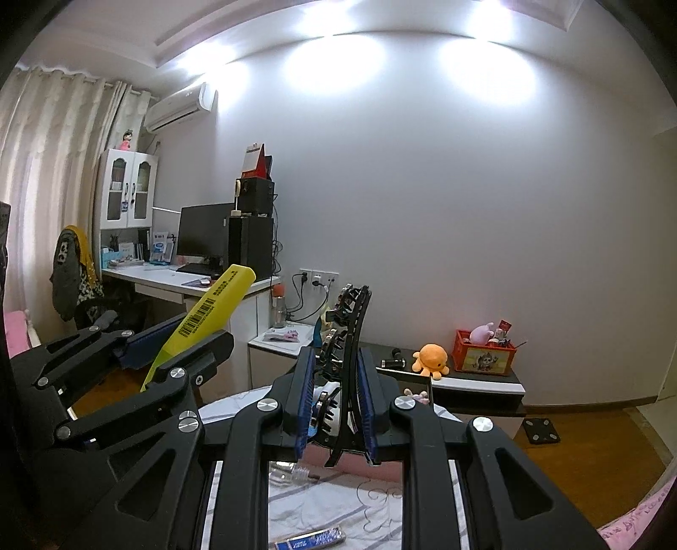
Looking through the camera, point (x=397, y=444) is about 0.062 m away.
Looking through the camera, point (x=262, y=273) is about 1.457 m away.
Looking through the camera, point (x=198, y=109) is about 1.498 m away.
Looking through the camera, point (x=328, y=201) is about 1.439 m away.
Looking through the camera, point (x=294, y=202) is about 1.501 m away.
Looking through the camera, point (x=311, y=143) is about 1.404 m away.
